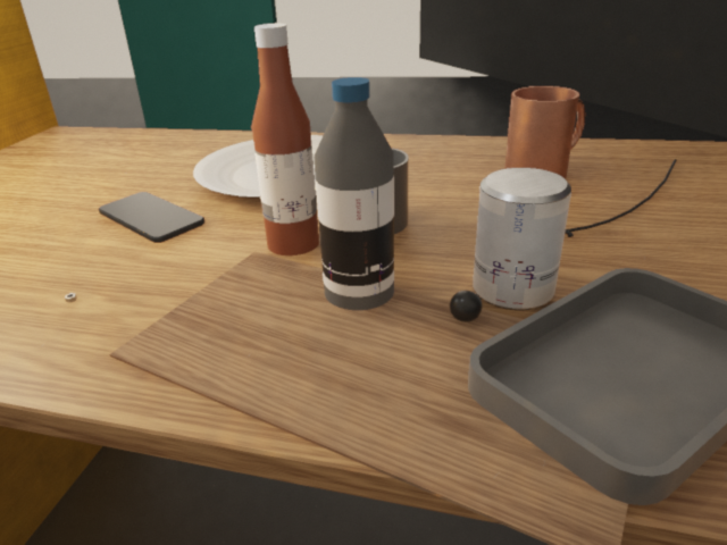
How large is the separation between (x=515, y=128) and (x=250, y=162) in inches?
15.49

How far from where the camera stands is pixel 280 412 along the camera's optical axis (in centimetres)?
41.5

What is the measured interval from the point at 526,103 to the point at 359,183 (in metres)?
0.365

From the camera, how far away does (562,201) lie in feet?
1.557

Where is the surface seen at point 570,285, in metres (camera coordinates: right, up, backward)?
(0.196, -0.012, -0.557)

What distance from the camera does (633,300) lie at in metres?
0.523

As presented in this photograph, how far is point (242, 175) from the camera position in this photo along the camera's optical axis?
836 millimetres

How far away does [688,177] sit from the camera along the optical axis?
775 mm

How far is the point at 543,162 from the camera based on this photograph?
75.6 cm

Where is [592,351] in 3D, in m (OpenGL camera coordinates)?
(0.179, -0.062, -0.463)

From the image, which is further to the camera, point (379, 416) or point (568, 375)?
point (568, 375)

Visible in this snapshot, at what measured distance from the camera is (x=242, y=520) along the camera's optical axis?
3.929 ft

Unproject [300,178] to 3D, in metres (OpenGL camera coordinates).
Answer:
(-0.066, 0.097, -0.587)

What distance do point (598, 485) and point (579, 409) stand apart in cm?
6.6

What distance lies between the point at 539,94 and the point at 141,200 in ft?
1.825

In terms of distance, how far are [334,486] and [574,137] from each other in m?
0.622

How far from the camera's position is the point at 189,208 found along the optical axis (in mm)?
749

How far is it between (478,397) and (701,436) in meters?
0.134

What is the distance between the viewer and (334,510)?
3.994 feet
